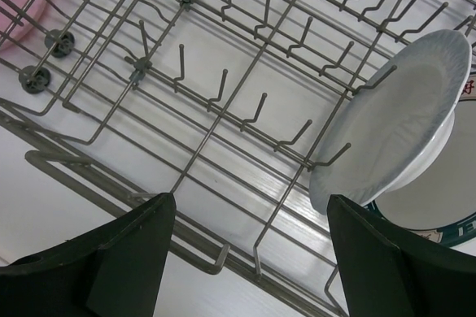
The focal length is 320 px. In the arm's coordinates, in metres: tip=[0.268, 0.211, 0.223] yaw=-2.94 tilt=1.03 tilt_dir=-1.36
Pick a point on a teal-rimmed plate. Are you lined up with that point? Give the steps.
Teal-rimmed plate: pixel (468, 201)
Spot straight below the gripper: (251, 209)
Gap right in the picture ~ 0.163 m
Gap up in the picture ~ 0.002 m
Picture right, in the arm's axes = (cos(yaw), sin(yaw)) = (cos(-2.94), sin(-2.94)) = (-0.980, -0.200)
Picture up, in the arm's axes = (-sin(yaw), cos(yaw)) = (0.200, -0.980)
Move = gap right * picture right + gap up * picture up = 0.163 * (-0.980, -0.200) + 0.002 * (0.200, -0.980) = (-0.159, -0.035) m
Target = tip + move = (0.268, 0.211) + (-0.159, -0.035) = (0.109, 0.176) m
Length of the move = sqrt((-0.159)**2 + (-0.035)**2) = 0.163 m
Lined up (within 0.02 m)? 0.163 >= 0.02, so no
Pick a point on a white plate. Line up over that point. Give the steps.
White plate: pixel (395, 119)
Spot straight below the gripper: (251, 209)
Gap right in the picture ~ 0.117 m
Gap up in the picture ~ 0.069 m
Picture right, in the arm's axes = (cos(yaw), sin(yaw)) = (cos(-2.94), sin(-2.94)) = (-0.980, -0.200)
Picture up, in the arm's axes = (-sin(yaw), cos(yaw)) = (0.200, -0.980)
Move = gap right * picture right + gap up * picture up = 0.117 * (-0.980, -0.200) + 0.069 * (0.200, -0.980) = (-0.101, -0.091) m
Target = tip + move = (0.268, 0.211) + (-0.101, -0.091) = (0.167, 0.120) m
Length of the move = sqrt((-0.101)**2 + (-0.091)**2) = 0.136 m
Already lined up (within 0.02 m)? 0.136 >= 0.02, so no
